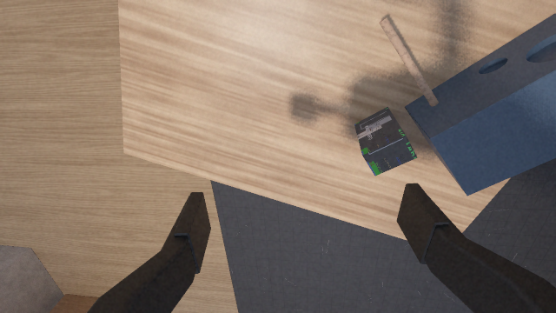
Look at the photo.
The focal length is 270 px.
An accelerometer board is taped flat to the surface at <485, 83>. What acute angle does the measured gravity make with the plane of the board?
0 deg.
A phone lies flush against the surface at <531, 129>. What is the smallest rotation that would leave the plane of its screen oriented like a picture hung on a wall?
90 deg.
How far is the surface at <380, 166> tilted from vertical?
90 deg.
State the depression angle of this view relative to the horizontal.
60 deg.
